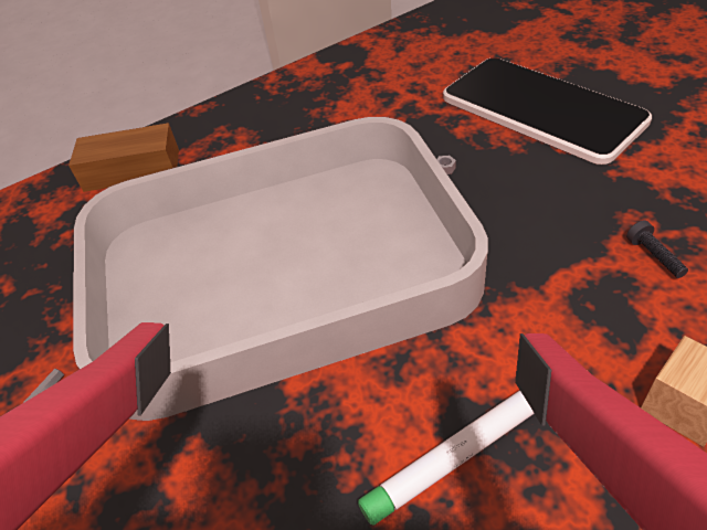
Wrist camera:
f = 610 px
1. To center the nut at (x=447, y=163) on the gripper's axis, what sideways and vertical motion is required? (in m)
0.071 right, 0.030 up
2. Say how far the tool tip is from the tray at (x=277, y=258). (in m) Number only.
0.224
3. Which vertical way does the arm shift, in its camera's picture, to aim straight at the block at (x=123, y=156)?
up
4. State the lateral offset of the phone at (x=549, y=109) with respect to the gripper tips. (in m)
0.150 right
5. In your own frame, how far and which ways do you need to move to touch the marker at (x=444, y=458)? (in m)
0.044 right, 0.088 down, 0.091 forward
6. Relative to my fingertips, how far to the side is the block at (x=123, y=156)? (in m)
0.162 left
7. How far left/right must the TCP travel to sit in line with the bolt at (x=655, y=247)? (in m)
0.177 right
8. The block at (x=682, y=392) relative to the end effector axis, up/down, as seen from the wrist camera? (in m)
0.055 down
